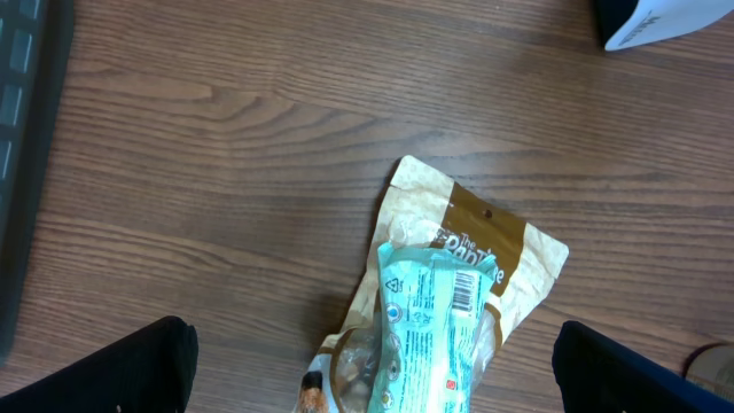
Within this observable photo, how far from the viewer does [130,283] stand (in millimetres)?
298

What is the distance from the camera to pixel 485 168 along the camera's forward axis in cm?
29.6

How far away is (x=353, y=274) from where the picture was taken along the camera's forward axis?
0.297 meters

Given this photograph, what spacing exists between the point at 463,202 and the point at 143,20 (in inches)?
11.46

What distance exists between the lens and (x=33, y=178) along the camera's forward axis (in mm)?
290

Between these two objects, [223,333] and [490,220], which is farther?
[223,333]

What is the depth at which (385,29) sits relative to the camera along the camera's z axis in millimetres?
296

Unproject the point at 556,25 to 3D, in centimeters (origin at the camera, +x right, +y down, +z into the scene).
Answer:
(15.1, -14.6, 29.7)

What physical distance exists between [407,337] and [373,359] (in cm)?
3.7

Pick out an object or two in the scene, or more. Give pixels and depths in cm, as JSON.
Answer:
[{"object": "teal packet", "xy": [430, 321], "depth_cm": 23.9}, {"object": "brown snack bag", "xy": [493, 234], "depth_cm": 27.2}]

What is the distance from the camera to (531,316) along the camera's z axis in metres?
0.297

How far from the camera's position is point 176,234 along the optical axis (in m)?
0.297

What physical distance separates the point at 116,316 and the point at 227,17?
25.6cm

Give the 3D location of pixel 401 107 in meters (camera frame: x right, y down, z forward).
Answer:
(0.026, -0.080, 0.296)

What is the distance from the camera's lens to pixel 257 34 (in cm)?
29.6

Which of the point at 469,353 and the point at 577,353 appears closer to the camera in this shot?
the point at 577,353

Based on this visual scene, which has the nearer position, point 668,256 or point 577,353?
point 577,353

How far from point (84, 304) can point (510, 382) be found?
1.149ft
